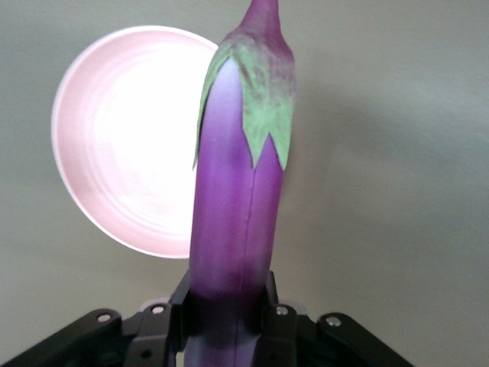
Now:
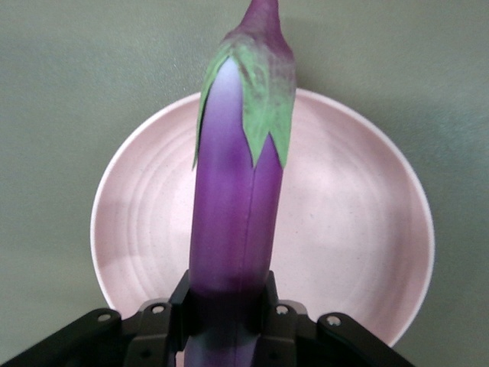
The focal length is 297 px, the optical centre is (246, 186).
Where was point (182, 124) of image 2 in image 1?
[114, 55]
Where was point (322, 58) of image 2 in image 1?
[211, 12]
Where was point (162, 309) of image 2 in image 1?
on the gripper
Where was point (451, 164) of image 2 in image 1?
[304, 92]
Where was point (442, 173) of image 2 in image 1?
[297, 99]
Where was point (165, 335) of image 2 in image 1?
on the gripper
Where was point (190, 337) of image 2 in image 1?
on the gripper
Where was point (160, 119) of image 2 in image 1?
[96, 49]
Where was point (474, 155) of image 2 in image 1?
[319, 86]
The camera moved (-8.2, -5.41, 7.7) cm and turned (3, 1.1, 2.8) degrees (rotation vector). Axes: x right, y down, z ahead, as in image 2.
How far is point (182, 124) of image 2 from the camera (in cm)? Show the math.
Same point in image 1: (114, 55)
Lens distortion: small
With the camera's turn undone = (114, 55) rotated by (-3, -1.1, -2.8) degrees = (104, 79)
Shift in x = 104 - 182 = -78 px
Pixels from centre = 104 - 246 = -142 px
Depth = (focal length * move right - pixels from centre * move ahead) / shift = (297 * (-8.2) - (-142) * 7.7) / (-78) = (-2435.4 - (-1093.4)) / (-78) = -1342 / (-78) = 17.2 cm
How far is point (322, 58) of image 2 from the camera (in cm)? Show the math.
Same point in image 1: (211, 12)
Lens distortion: small
With the camera's turn undone = (211, 12) rotated by (-3, -1.1, -2.8) degrees = (198, 34)
Shift in x = 198 - 322 = -124 px
Pixels from centre = 198 - 246 = -48 px
Depth = (focal length * move right - pixels from centre * move ahead) / shift = (297 * (-8.2) - (-48) * 7.7) / (-124) = (-2435.4 - (-369.6)) / (-124) = -2065.8 / (-124) = 16.7 cm
